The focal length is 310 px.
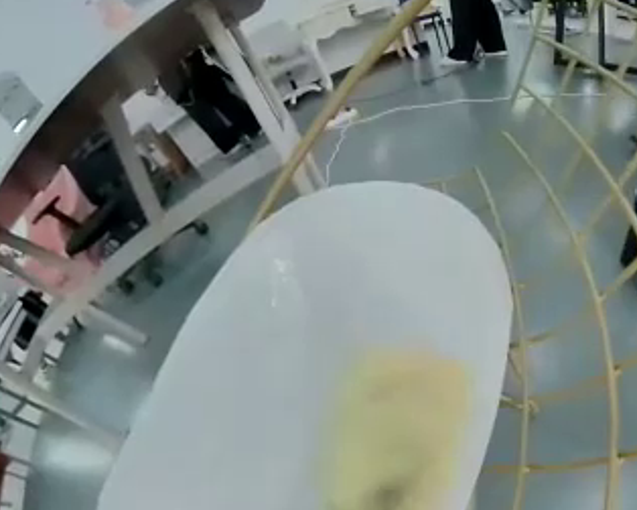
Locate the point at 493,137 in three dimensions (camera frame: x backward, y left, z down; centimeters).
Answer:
(-136.3, -79.3, -60.6)

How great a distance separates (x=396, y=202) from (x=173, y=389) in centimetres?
26.6

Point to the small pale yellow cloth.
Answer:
(402,419)

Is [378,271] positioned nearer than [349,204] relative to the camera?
Yes

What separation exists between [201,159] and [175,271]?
2004mm

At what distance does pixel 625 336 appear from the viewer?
46.1 centimetres

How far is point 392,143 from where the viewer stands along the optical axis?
168.4 cm

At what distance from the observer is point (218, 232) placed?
175.7 centimetres

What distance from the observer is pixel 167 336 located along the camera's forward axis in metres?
1.299

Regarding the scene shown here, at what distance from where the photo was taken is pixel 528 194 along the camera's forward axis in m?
0.977

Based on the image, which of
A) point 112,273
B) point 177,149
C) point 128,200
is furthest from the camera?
point 177,149

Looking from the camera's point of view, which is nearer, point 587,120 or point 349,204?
point 349,204

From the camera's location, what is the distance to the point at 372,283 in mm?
231

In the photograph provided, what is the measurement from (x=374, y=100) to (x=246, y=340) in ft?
8.375

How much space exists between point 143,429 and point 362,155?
166.7 centimetres

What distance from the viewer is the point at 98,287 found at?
811 millimetres

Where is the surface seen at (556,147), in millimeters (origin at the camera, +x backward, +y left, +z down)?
(-1122, -965, -531)

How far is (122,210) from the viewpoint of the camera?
1.684 metres
